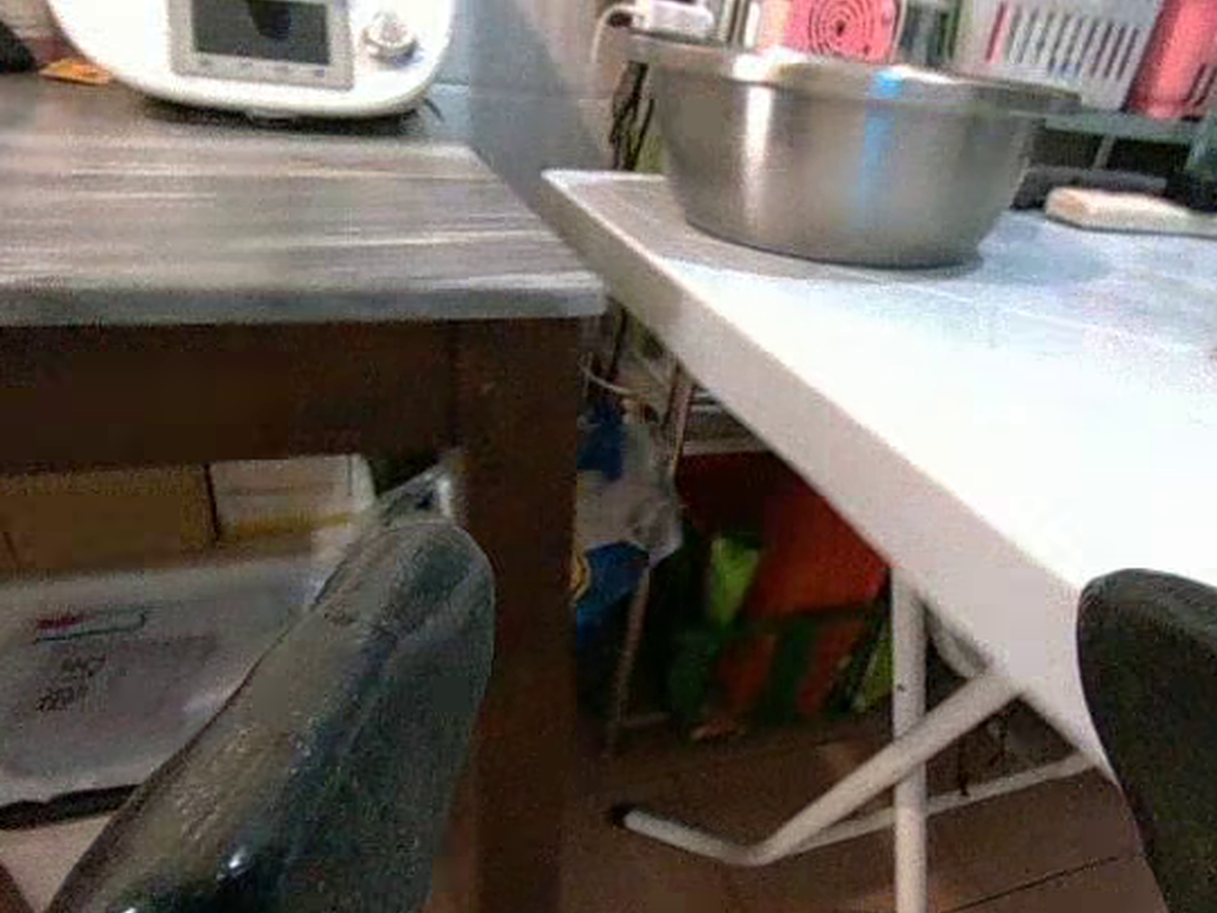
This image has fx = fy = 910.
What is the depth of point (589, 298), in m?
0.431
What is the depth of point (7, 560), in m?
0.861
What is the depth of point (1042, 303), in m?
0.505
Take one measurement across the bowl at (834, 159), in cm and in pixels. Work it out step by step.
Actual size ≈ 21.3 cm
Opposite edges: (662, 137), (1018, 183)
Size in pixels = √((1018 - 662)² + (183 - 137)²) = 359 px
